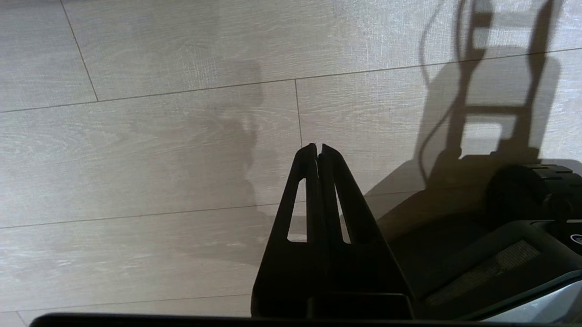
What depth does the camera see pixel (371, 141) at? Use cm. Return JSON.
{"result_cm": 44.5}

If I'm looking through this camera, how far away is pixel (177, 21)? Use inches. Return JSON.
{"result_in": 15.1}

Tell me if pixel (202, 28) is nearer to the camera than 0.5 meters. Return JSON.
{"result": true}

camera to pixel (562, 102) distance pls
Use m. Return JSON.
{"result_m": 0.415}

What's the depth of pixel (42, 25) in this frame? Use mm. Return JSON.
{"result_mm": 388}

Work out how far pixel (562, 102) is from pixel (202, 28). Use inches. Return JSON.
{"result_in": 20.0}

